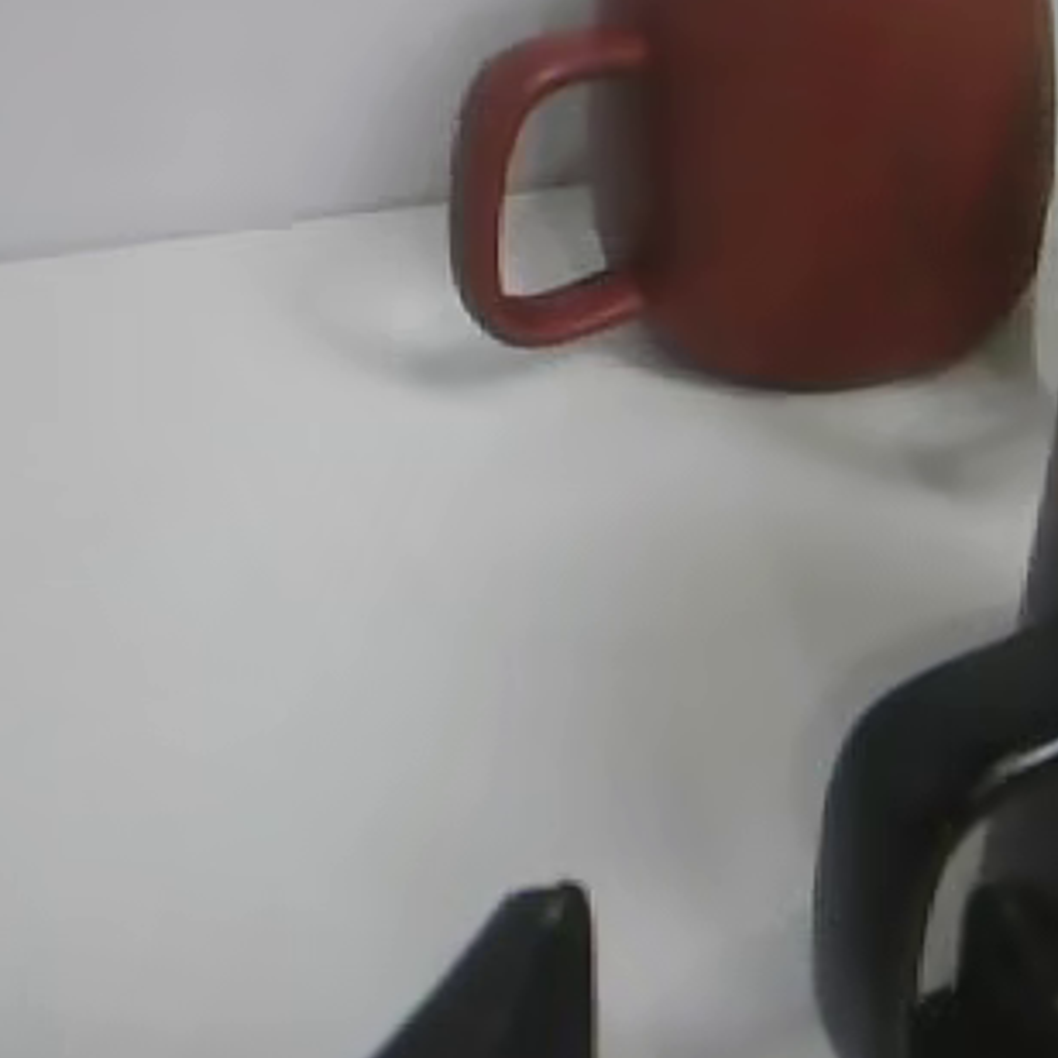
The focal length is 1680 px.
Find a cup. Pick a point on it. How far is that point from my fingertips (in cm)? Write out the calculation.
Where the fingertips would meet: pixel (771, 1055), depth ≈ 12.0 cm
Cup: pixel (819, 39), depth ≈ 27.7 cm
Ahead = object depth - fingertip depth = 27.7 - 12.0 = 15.7 cm
Right of the fingertips ≈ 1.1 cm
Down from the fingertips ≈ -12.0 cm
Distance = √(ahead² + right² + down²) = √(15.7² + 1.1² + (-12.0)²) = 19.8 cm
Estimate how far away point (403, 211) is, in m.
0.389
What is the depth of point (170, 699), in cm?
25.9
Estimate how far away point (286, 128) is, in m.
0.379
